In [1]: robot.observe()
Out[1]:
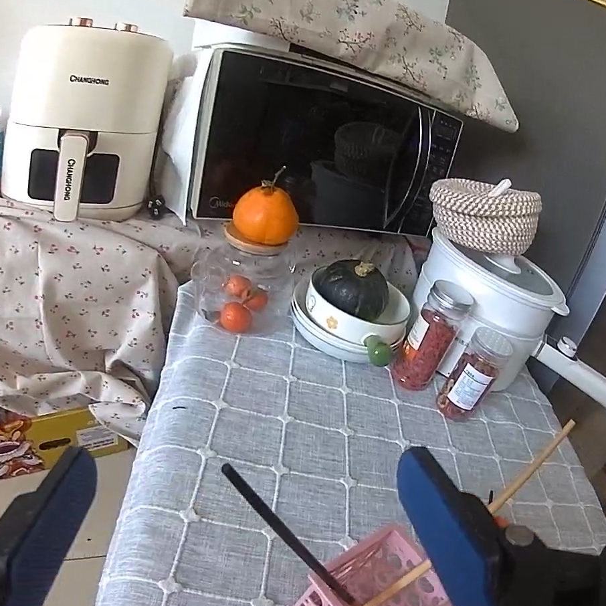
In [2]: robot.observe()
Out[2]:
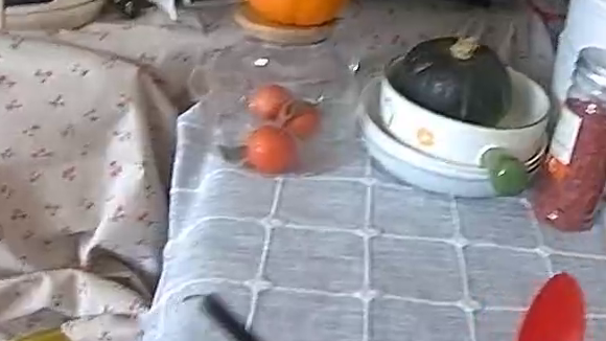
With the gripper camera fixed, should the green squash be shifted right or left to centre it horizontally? left
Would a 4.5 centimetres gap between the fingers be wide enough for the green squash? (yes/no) No.
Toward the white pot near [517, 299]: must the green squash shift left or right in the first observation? right
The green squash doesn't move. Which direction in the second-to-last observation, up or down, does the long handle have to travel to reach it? down
